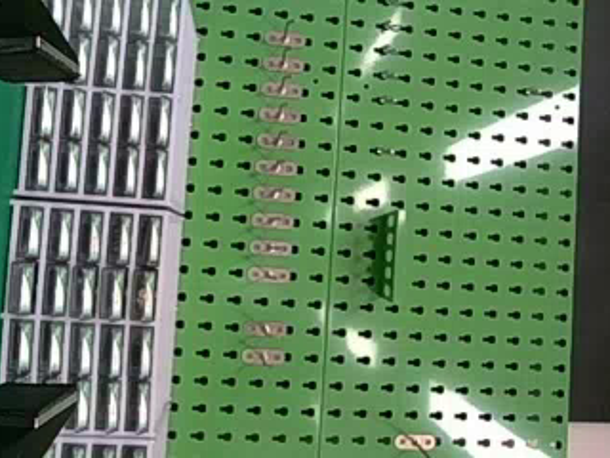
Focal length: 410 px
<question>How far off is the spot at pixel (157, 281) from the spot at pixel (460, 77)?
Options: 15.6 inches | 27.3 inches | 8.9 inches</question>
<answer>27.3 inches</answer>
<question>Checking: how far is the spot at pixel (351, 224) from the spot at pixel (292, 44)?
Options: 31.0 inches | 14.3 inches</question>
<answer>14.3 inches</answer>
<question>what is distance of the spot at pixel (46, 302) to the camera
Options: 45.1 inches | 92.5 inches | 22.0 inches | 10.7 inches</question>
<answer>22.0 inches</answer>
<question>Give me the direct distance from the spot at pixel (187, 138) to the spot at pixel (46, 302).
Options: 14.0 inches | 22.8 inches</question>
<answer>14.0 inches</answer>
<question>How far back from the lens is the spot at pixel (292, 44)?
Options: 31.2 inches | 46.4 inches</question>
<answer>31.2 inches</answer>
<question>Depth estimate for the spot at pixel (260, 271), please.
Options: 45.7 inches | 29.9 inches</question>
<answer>29.9 inches</answer>
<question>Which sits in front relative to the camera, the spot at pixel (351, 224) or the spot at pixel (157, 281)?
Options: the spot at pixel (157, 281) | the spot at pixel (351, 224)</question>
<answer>the spot at pixel (157, 281)</answer>
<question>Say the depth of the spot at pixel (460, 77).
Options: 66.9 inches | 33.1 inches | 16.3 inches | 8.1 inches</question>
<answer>33.1 inches</answer>
